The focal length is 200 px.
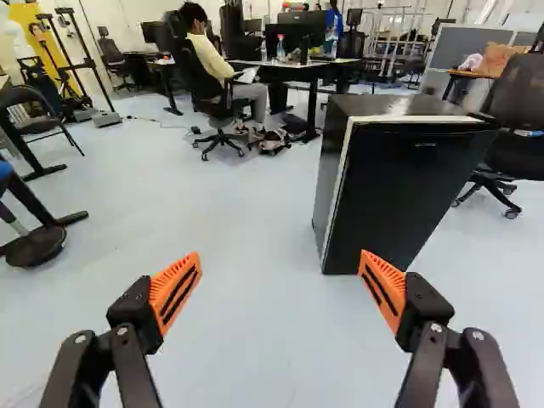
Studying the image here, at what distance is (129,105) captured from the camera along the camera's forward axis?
406.6 centimetres

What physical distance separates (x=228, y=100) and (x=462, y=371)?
2.148 metres

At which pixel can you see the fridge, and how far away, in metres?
(395,191), 0.758 metres

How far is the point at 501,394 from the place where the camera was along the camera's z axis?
0.073 metres

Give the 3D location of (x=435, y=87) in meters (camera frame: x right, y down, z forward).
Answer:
(2.468, -1.982, 3.167)

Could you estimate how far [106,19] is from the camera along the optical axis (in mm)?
4379

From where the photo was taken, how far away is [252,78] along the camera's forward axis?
1.998m

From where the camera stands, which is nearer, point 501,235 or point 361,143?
point 361,143

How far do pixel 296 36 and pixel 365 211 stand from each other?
2.488 metres

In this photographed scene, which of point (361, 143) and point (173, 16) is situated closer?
point (361, 143)

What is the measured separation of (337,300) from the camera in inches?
39.86

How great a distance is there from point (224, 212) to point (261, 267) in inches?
22.51

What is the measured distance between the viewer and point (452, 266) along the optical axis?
3.809 ft

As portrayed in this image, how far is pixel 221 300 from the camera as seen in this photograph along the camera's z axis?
1.022 metres

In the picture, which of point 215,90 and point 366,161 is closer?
point 366,161

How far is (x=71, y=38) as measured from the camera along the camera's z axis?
3806mm

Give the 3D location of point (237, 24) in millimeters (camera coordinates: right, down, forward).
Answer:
(-833, -3649, 3887)

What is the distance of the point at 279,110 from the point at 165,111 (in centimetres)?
206.1
